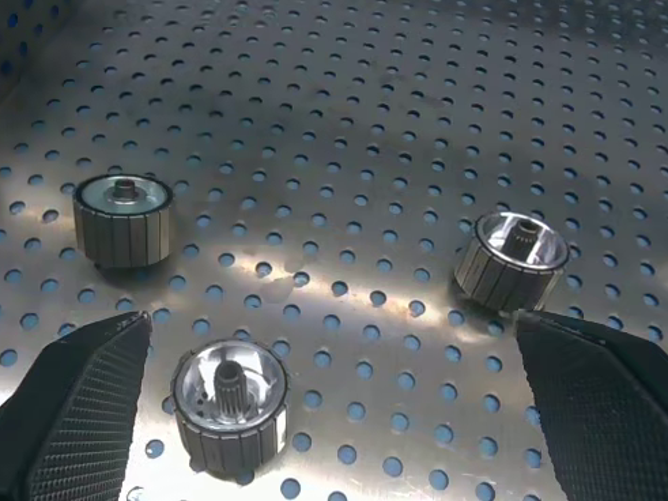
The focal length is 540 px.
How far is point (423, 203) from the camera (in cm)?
26.4
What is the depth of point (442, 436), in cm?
19.9
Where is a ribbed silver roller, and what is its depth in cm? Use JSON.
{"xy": [123, 211], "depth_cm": 21.6}
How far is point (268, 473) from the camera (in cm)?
18.6
